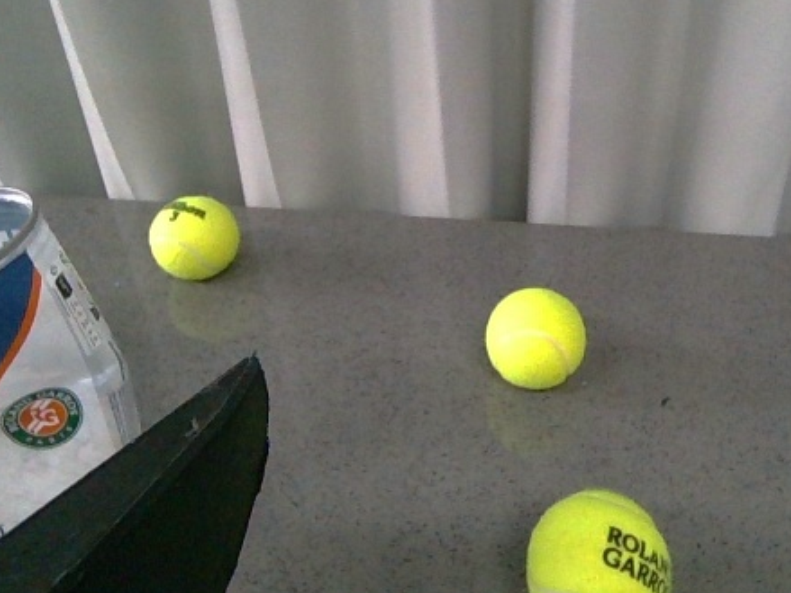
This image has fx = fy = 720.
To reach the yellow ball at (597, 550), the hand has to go right.
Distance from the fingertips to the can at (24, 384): 23.3 cm.
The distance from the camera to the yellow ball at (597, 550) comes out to 32.2 cm.
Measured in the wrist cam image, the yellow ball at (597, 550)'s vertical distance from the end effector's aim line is 22.0 cm down.
